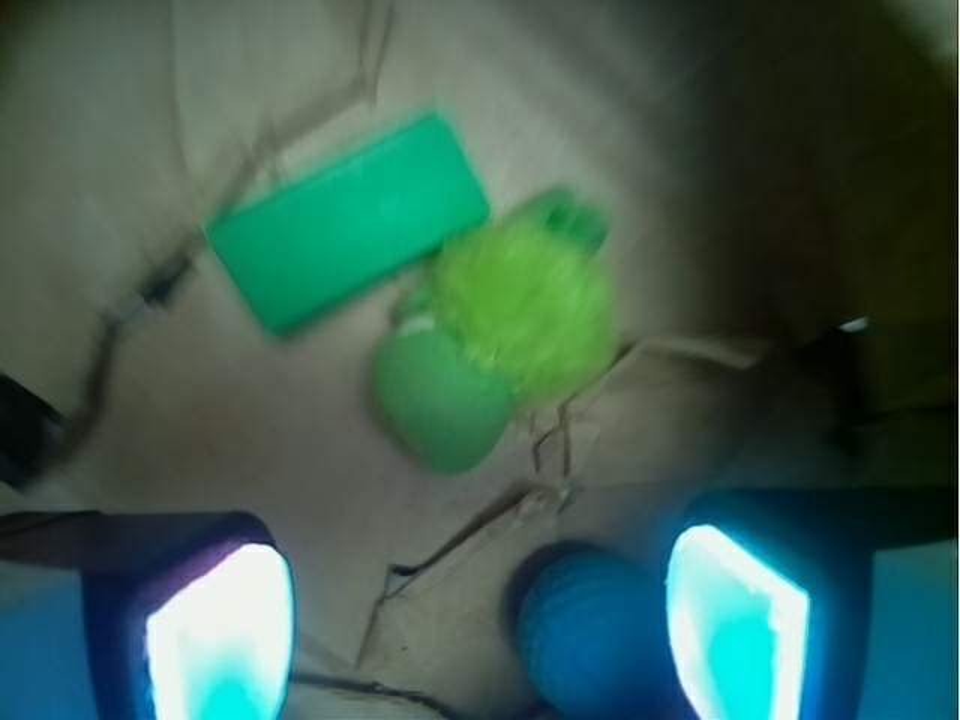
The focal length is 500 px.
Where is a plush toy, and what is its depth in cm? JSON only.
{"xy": [504, 329], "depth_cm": 10.3}
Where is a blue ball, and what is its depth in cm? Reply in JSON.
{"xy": [594, 648], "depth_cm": 11.2}
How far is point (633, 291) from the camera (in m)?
0.14
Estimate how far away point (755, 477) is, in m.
0.14
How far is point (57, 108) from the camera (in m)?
0.11
